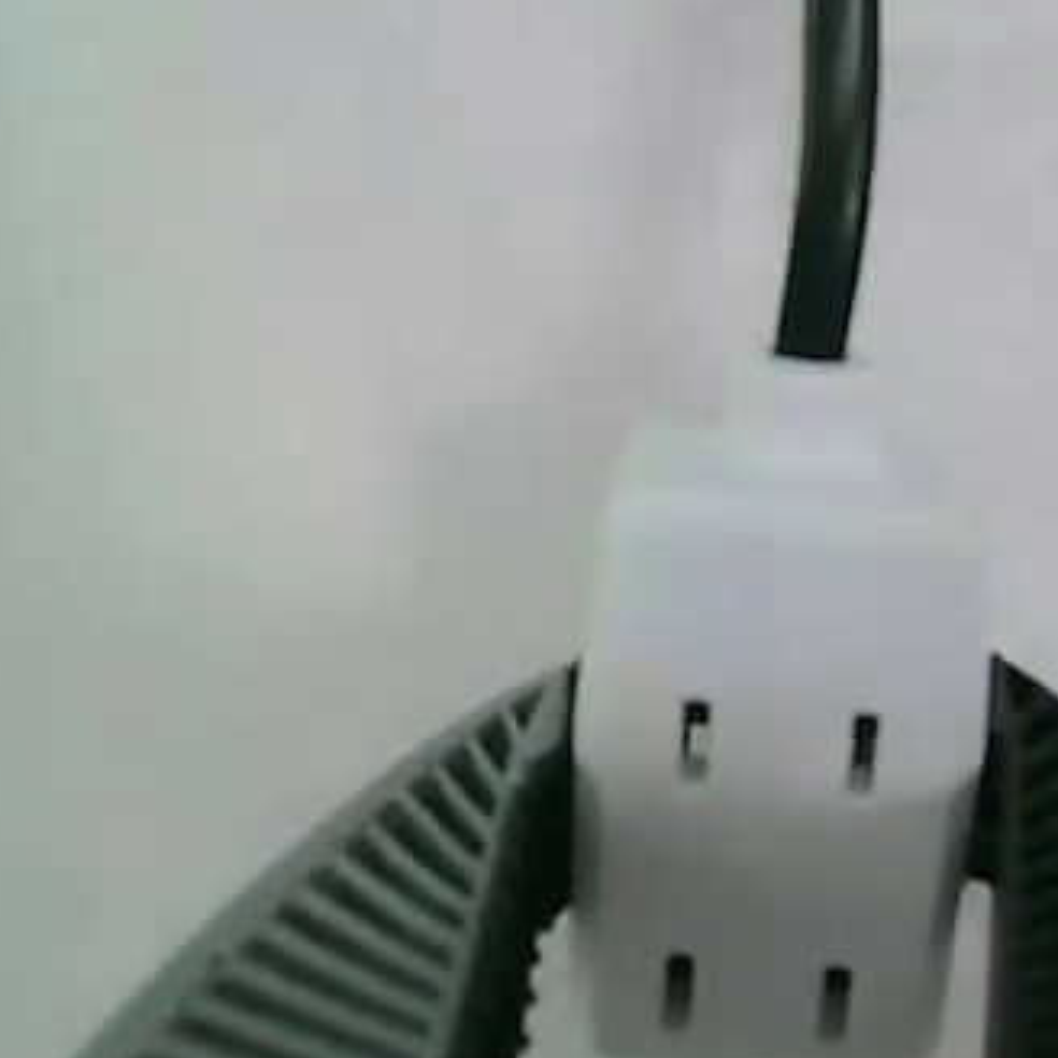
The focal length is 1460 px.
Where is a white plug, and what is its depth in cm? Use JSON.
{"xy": [698, 872], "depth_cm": 11.6}
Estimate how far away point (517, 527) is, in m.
0.18
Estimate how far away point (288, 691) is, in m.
0.19
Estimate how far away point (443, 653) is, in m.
0.18
